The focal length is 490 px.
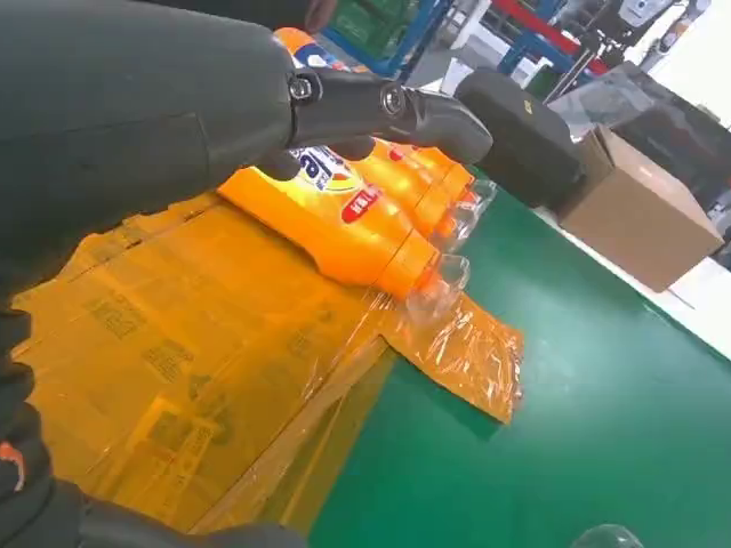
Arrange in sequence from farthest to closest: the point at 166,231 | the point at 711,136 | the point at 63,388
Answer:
the point at 711,136, the point at 166,231, the point at 63,388

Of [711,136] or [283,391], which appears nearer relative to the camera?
[283,391]

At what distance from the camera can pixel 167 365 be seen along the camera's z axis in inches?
10.77

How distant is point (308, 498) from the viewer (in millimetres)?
263

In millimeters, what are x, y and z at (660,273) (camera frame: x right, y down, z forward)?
(469, -1, 761)

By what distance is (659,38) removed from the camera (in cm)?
324.3

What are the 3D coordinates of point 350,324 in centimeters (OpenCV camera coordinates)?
(-1.2, 3.9, 37.4)

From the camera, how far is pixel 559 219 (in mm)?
785

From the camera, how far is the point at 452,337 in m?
0.422

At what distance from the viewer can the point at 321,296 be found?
379 millimetres

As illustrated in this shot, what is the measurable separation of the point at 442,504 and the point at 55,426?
0.723ft

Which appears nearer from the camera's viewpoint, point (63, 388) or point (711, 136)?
point (63, 388)

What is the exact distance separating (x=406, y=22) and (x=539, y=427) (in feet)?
9.177

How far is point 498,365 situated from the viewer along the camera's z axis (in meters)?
0.424

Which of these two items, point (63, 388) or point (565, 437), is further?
point (565, 437)

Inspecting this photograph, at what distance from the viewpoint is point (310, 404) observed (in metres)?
0.306

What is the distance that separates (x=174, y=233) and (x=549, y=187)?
60.2cm

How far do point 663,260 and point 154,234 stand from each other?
73.9 cm

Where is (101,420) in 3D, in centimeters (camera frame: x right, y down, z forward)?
(-12.7, 7.1, 23.6)

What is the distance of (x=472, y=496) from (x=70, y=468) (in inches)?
9.31

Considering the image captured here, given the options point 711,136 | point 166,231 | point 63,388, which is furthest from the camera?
point 711,136

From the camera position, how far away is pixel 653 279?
2.523 feet

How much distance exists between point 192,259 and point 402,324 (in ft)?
0.560
